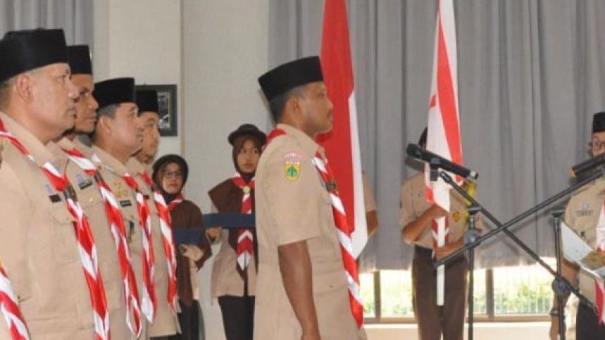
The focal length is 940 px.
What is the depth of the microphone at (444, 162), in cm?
312.1
